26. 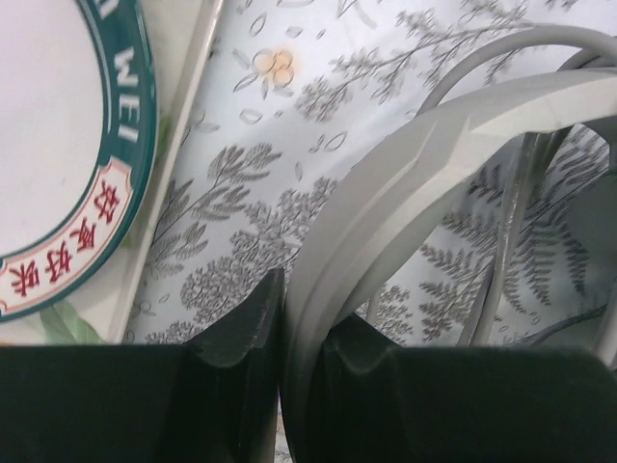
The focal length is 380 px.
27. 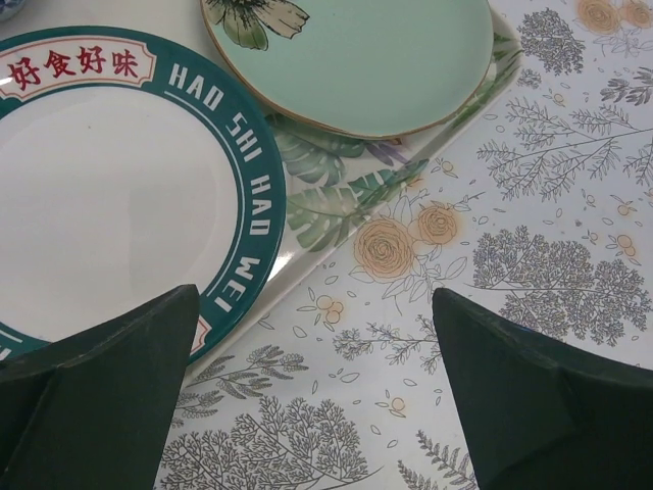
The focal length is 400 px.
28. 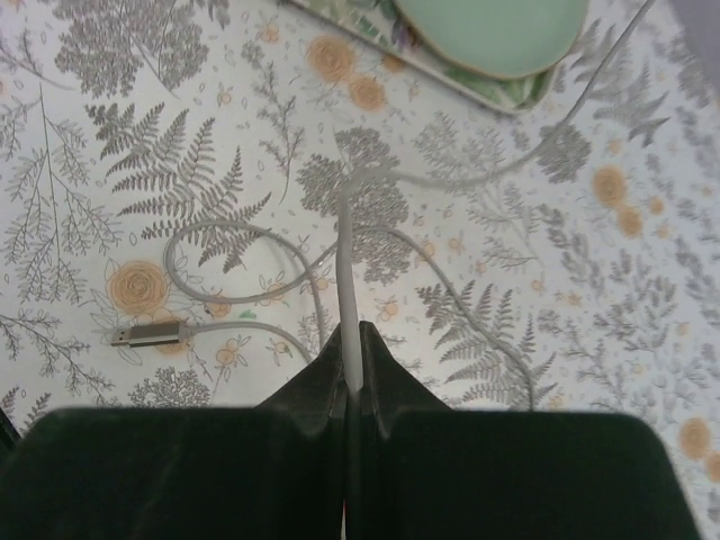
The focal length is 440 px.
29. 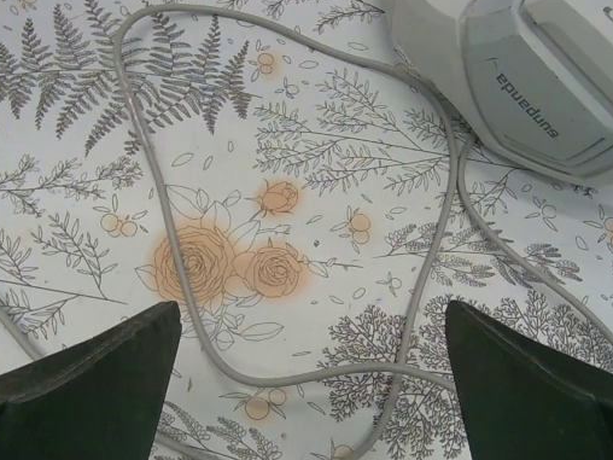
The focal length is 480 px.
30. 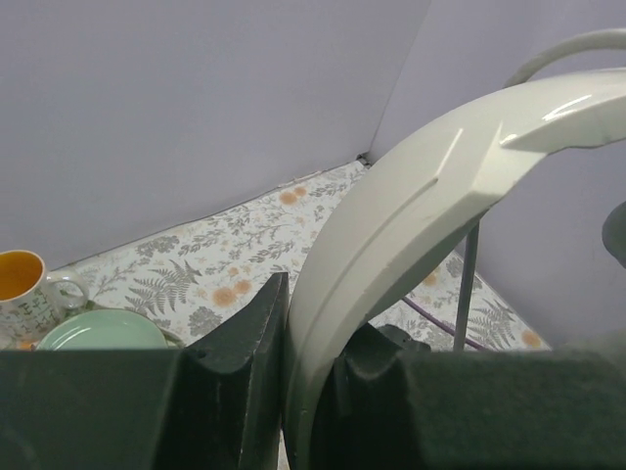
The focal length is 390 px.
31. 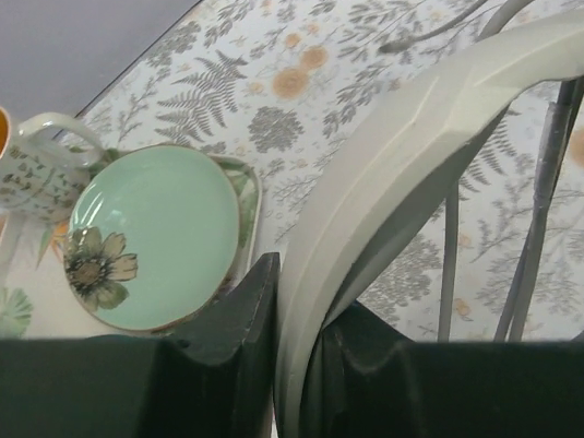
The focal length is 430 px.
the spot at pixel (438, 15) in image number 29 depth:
22.3 centimetres
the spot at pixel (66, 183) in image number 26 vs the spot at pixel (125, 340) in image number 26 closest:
the spot at pixel (66, 183) in image number 26
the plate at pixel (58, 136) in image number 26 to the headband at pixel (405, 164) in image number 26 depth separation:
6.6 centimetres
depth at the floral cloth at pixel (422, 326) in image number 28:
37.1 centimetres
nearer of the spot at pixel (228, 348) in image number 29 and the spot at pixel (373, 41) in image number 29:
the spot at pixel (228, 348) in image number 29
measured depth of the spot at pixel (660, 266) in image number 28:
43.6 centimetres
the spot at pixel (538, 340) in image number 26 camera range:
19.6 centimetres
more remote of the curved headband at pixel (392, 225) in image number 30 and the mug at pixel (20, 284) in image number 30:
the mug
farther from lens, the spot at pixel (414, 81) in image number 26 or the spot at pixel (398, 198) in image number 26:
the spot at pixel (414, 81) in image number 26
